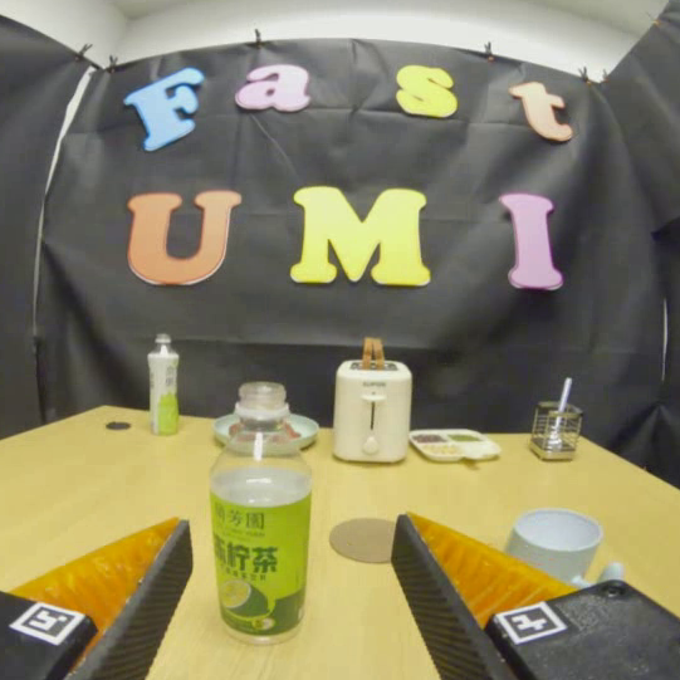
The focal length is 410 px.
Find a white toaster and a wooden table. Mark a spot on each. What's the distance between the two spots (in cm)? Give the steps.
White toaster: at (371, 409), depth ≈ 64.2 cm
Wooden table: at (10, 493), depth ≈ 39.2 cm
Offset across the image ≈ 49.6 cm
Depth offset = 64.2 − 39.2 = 25.0 cm
Distance = √(offset across the image² + depth offset²) = √(49.6² + 25.0²) = 55.5 cm
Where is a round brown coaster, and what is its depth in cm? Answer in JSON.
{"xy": [363, 538], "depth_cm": 37.3}
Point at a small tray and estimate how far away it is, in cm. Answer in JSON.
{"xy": [453, 444], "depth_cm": 70.4}
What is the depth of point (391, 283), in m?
0.981
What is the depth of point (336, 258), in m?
0.995
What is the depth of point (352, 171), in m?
0.978
